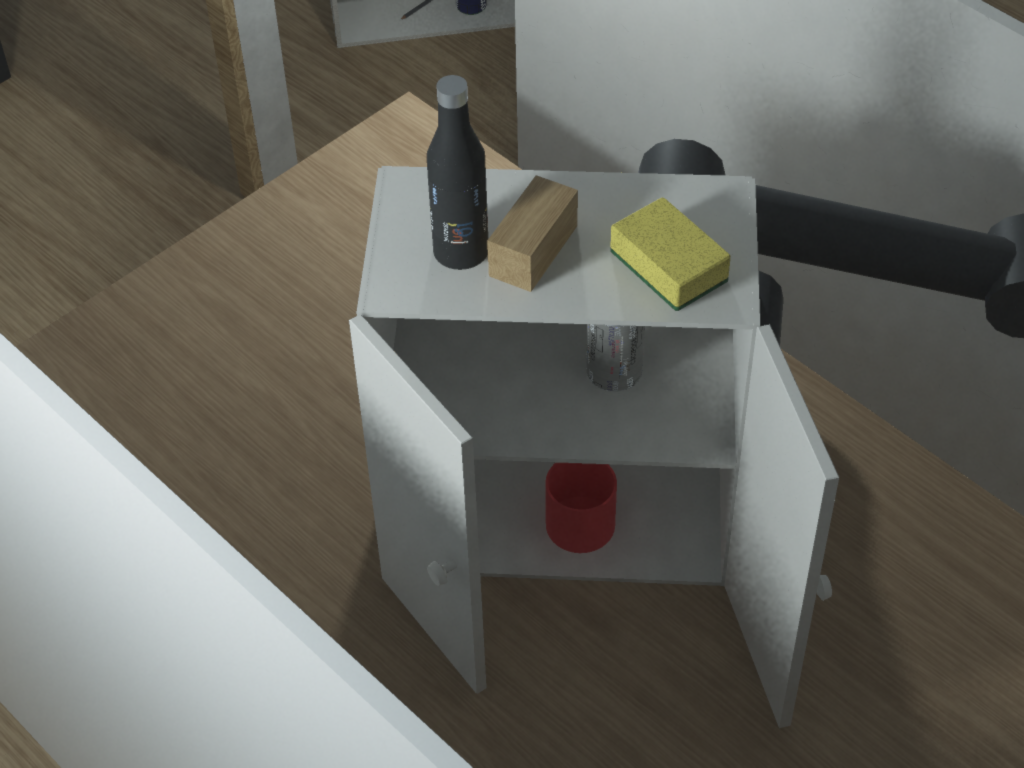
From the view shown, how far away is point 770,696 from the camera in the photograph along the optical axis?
7.127ft

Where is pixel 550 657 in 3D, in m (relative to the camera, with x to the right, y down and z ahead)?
(0.046, 0.328, 2.232)

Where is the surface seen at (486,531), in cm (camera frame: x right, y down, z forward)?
(-3.2, 18.6, 234.3)

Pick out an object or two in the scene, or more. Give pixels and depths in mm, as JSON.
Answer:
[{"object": "block", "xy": [532, 233], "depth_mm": 1934}, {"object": "sponge", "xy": [670, 253], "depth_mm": 1932}]

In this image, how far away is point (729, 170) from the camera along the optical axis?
2.81 metres

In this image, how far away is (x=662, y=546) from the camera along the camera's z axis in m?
2.32

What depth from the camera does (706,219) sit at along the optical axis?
2.02m

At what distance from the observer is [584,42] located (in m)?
2.90

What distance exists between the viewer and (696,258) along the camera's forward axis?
192.7 centimetres

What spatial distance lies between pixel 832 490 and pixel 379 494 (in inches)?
22.54

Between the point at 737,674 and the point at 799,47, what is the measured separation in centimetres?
87.6

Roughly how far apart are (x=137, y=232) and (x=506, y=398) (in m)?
1.69

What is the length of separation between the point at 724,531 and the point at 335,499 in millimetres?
502

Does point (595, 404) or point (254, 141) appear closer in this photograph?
point (595, 404)

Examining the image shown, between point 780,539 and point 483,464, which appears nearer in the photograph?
point 780,539

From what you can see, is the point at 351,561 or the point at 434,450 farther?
the point at 351,561

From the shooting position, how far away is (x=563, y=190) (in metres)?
1.97

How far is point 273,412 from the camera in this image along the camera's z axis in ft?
8.14
